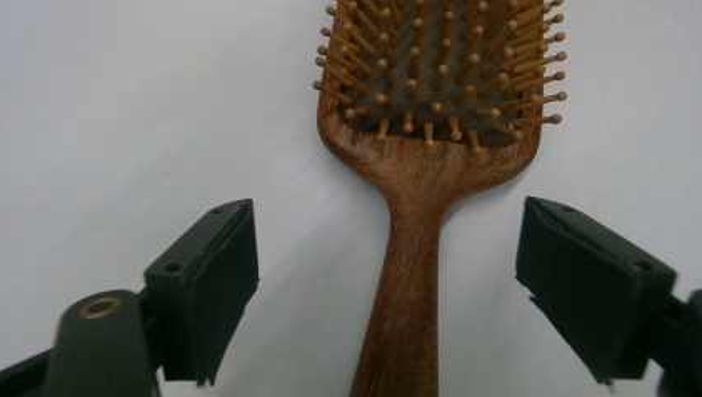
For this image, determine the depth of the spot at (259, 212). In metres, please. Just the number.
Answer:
0.139
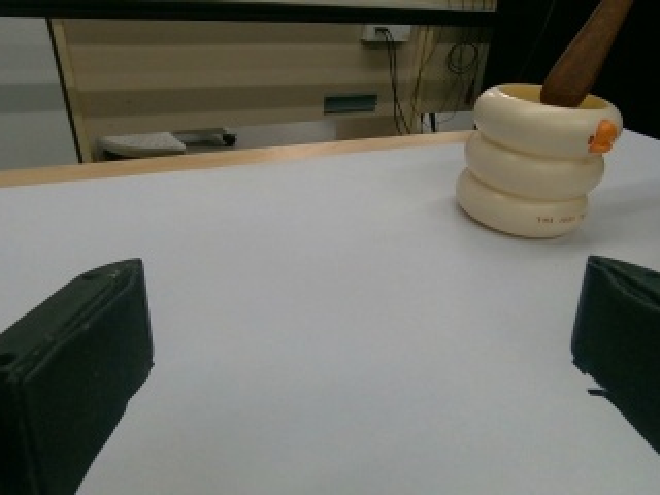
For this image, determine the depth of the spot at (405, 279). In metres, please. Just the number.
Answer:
0.290
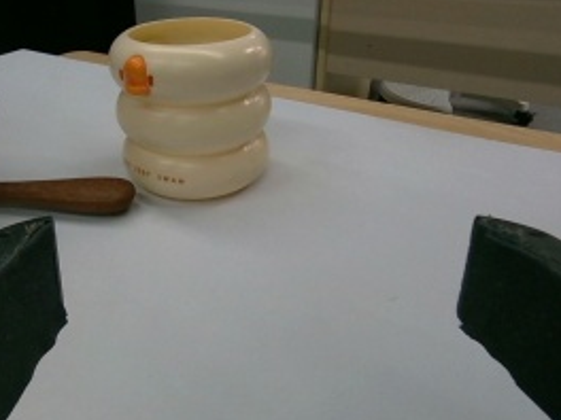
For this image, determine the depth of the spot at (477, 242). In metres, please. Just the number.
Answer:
0.096
